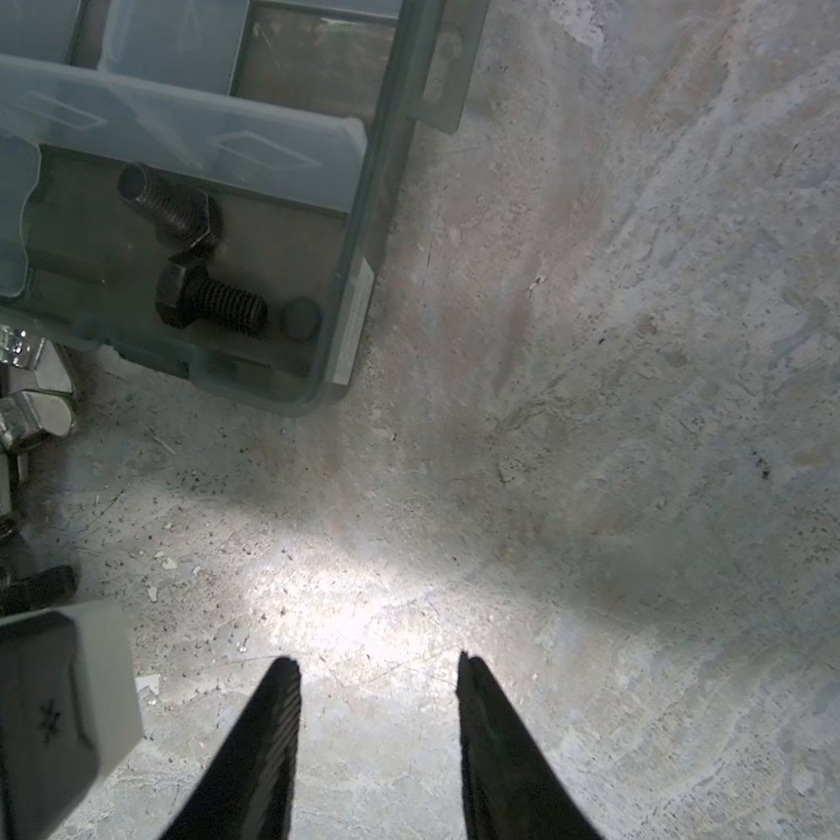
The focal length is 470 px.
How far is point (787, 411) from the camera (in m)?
0.145
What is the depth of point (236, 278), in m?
0.175
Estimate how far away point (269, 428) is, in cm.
17.5
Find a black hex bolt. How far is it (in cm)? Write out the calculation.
Position in the image: (190, 295)
Edge pixels: (157, 288), (263, 299)
Apparent span = sqrt((263 - 157)**2 + (299 - 288)**2) = 107 px
Actual span ~ 3.4 cm
Distance = focal length * actual span / apparent span = 470 * 3.4 / 107 = 14.9 cm
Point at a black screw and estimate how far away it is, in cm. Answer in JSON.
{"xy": [176, 208], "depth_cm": 15.5}
